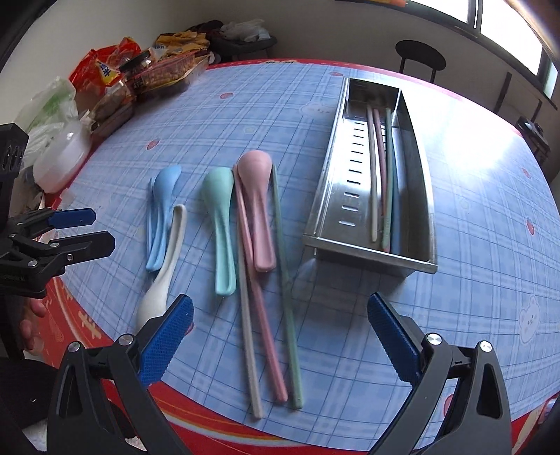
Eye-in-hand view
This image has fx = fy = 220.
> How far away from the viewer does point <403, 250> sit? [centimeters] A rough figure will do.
16
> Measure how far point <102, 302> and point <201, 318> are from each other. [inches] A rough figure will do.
5
